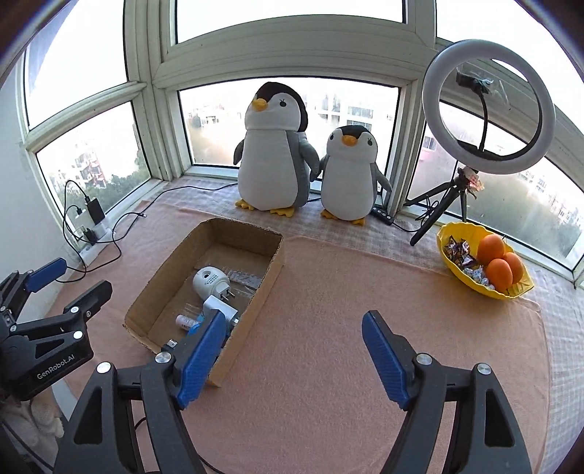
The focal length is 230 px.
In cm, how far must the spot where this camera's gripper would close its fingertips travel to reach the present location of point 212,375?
17.3

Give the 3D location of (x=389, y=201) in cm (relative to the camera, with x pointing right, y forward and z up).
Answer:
(23.7, 50.8, 12.9)

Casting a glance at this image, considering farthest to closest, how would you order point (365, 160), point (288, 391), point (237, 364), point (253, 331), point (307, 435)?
point (365, 160) → point (253, 331) → point (237, 364) → point (288, 391) → point (307, 435)

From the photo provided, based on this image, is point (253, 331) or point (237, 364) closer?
point (237, 364)

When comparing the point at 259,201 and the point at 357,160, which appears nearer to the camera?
the point at 357,160

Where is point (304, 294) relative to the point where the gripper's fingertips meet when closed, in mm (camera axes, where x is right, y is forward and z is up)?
(18, 241, -31)

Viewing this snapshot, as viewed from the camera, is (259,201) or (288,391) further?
(259,201)

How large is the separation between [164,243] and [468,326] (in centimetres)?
65.3

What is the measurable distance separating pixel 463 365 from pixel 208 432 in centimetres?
39.5

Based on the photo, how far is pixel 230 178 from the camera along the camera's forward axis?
64.6cm

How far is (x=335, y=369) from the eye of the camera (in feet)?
0.921

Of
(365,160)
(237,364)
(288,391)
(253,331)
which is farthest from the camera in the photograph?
(365,160)

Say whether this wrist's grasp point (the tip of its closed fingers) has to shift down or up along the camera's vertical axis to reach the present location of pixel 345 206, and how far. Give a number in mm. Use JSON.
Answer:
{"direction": "up", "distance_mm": 140}

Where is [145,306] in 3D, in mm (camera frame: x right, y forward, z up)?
(-236, 298, -84)

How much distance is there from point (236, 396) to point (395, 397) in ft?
0.852

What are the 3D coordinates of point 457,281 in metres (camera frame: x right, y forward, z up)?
(0.340, 0.376, -0.057)

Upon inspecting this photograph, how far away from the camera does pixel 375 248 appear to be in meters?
0.445

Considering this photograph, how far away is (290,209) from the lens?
0.528 meters

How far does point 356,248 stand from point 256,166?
27.8 cm

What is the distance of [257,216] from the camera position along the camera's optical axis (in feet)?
1.708

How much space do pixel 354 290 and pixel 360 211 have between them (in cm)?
19.0

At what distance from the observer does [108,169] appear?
47.9 centimetres

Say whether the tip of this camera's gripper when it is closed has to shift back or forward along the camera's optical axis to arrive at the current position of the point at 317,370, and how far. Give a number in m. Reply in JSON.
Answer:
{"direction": "forward", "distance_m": 0.151}

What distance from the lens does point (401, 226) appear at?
0.495 meters

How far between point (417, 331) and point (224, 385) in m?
0.304

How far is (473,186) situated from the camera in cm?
35.4

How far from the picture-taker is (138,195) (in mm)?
596
